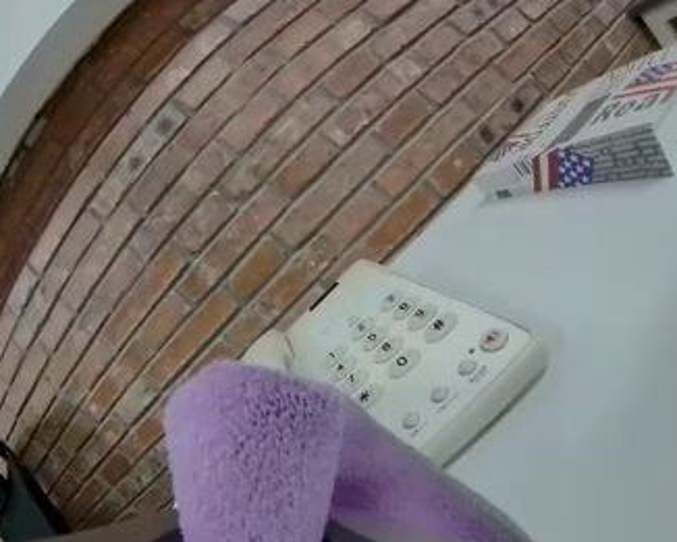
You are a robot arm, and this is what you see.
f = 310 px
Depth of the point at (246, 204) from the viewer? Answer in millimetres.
about 519 mm
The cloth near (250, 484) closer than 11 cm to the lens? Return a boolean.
true
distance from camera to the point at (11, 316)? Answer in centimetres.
about 44.9 cm
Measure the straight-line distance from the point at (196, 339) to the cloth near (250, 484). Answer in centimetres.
about 52.1 cm
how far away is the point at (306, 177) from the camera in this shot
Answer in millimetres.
about 533 mm
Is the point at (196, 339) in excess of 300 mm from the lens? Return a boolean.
true
